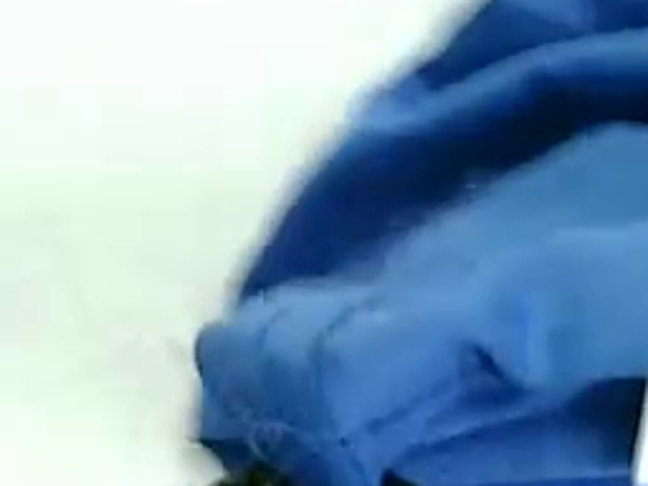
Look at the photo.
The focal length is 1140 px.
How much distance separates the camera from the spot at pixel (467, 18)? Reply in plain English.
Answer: Its depth is about 28.8cm.
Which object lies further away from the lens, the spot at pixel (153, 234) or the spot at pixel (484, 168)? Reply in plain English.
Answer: The more distant is the spot at pixel (153, 234).
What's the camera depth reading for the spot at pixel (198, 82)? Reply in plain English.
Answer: Maybe 31.3cm.
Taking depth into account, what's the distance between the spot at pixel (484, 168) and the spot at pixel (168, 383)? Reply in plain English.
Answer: The distance is about 10.5cm.
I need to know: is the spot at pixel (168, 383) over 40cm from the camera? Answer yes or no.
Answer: No
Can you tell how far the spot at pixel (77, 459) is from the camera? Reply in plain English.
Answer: That's 31.2cm.
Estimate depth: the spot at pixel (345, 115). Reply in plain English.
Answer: Maybe 30.4cm.
